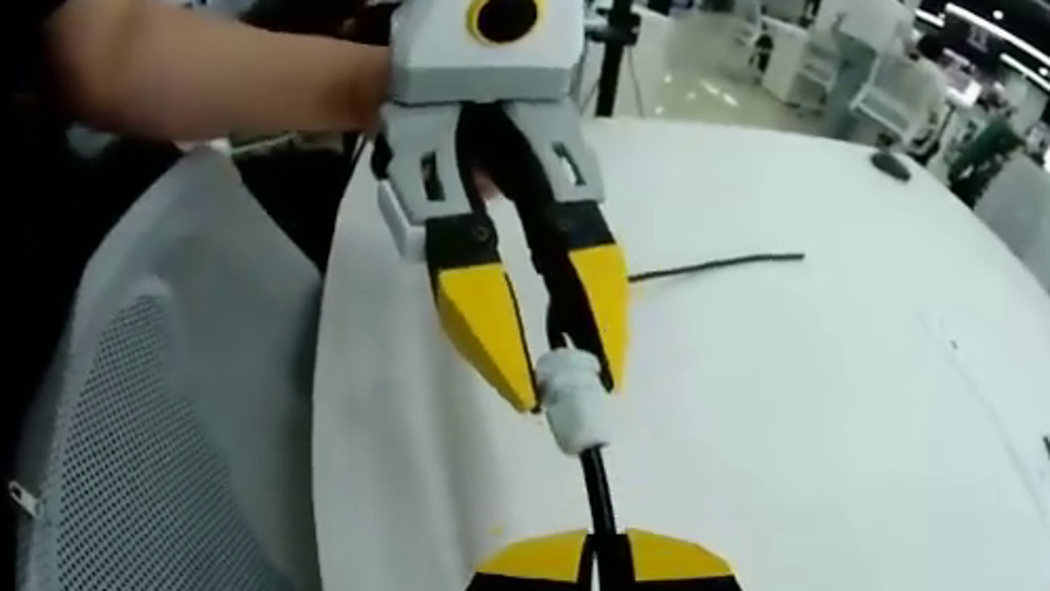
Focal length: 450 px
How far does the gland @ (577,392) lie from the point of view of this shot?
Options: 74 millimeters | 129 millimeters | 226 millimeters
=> 129 millimeters
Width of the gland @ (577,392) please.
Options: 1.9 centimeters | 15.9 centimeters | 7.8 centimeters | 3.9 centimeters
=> 1.9 centimeters
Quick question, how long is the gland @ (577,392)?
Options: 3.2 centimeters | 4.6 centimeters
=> 3.2 centimeters
